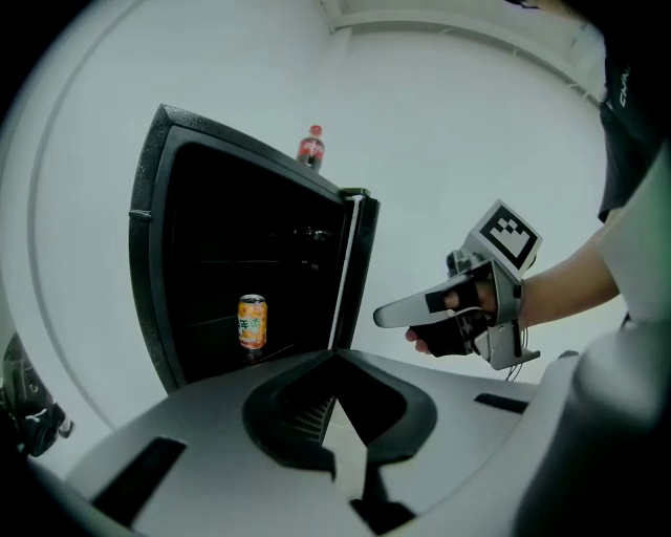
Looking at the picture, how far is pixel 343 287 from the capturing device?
382 mm

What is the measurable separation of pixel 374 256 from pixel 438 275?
0.247 meters

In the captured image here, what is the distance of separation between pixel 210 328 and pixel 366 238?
48.9 centimetres

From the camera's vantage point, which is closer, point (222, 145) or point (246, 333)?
point (222, 145)

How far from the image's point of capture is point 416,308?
135mm

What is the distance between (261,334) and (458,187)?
74.9 cm

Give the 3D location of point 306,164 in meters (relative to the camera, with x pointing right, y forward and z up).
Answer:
(-0.063, 0.303, 0.228)

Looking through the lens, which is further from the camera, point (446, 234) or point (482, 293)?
point (446, 234)

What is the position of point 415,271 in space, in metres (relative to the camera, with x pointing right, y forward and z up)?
(0.293, 0.546, -0.007)

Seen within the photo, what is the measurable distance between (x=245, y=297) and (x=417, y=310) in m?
0.336

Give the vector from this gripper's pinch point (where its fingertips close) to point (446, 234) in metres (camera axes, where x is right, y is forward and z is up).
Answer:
(0.381, 0.377, 0.176)

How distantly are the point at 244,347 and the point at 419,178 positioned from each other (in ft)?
2.428

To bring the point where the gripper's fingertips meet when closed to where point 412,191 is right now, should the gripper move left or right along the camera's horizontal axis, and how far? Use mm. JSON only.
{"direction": "right", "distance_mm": 269}

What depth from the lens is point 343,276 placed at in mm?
377

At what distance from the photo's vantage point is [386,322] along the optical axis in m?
0.149

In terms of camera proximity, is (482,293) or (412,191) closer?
(482,293)

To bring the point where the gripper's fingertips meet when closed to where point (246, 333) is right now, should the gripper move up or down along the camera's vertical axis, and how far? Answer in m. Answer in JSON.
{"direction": "down", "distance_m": 0.084}

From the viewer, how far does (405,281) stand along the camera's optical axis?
22.24 inches

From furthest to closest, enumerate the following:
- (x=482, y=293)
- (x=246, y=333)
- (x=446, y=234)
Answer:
(x=446, y=234), (x=246, y=333), (x=482, y=293)

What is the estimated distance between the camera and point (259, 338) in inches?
12.40

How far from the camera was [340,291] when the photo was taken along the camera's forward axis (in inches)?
15.08

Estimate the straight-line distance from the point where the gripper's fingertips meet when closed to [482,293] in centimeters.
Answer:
13.2

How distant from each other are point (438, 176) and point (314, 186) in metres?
0.494

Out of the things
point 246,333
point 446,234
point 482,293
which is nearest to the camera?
point 482,293

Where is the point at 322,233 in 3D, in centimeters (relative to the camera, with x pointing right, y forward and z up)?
(-3.1, 35.6, 8.2)

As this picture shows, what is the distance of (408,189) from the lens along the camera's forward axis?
510 millimetres

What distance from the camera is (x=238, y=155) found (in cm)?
14.1
